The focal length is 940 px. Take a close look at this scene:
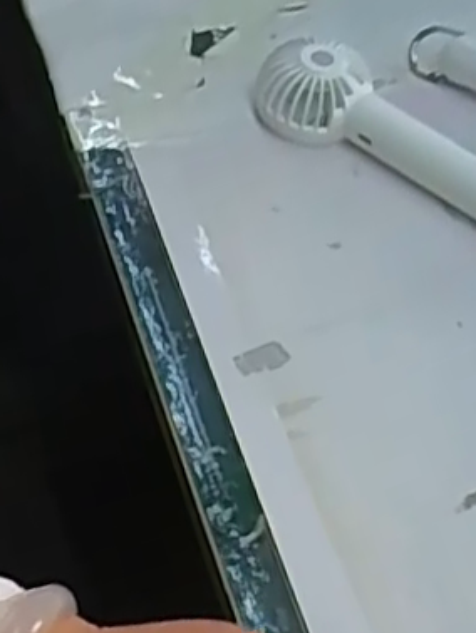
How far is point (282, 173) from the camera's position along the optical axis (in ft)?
1.57

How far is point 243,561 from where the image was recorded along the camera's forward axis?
34.8cm

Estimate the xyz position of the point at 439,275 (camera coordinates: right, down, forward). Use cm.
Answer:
(9.4, -1.9, 45.3)

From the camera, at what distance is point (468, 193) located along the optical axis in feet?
1.53

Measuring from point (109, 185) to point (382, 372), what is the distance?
6.39 inches

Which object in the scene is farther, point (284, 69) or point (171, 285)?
point (284, 69)

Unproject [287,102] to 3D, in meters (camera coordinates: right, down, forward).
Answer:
(0.024, -0.108, 0.487)

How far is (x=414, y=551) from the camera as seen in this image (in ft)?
1.20

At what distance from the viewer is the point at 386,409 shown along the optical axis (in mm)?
399

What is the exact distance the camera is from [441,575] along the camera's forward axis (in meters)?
0.36

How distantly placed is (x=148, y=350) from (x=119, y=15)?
0.753 ft

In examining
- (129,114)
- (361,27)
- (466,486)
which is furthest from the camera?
(361,27)

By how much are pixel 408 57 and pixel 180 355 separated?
240 mm

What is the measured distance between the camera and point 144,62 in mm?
519

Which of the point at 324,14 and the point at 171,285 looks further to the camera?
the point at 324,14

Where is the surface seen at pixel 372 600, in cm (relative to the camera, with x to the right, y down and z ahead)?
(5.1, 10.7, 35.5)

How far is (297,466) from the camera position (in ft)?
1.24

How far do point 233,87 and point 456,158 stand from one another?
126 millimetres

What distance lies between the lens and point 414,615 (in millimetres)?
353

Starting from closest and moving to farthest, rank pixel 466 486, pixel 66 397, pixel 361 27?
pixel 466 486 < pixel 361 27 < pixel 66 397

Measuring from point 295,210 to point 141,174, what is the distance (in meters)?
0.08

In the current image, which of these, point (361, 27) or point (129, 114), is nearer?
point (129, 114)

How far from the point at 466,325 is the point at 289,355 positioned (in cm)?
8.6
